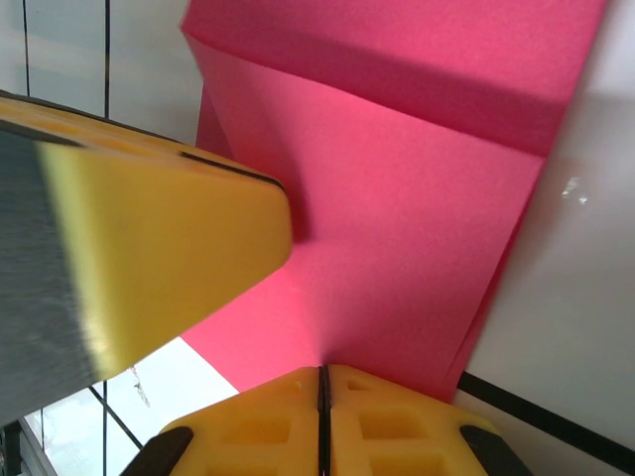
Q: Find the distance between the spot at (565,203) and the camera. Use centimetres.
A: Approximately 6.1 cm.
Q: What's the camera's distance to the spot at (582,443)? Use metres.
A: 0.063 m or so.
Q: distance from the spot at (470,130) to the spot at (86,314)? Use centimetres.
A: approx 6.7 cm
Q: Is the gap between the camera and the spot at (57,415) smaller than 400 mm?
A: Yes
